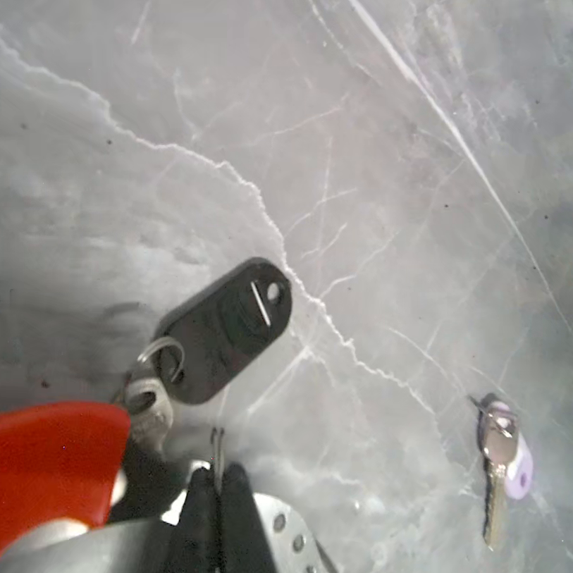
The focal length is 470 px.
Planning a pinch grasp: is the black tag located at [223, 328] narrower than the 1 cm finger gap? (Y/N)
N.

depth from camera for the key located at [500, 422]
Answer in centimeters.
About 20.8 cm.

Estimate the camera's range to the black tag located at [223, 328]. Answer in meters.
About 0.130 m.

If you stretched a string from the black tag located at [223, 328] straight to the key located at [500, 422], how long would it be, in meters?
About 0.155 m.

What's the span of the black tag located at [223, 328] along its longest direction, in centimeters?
About 4.7 cm.

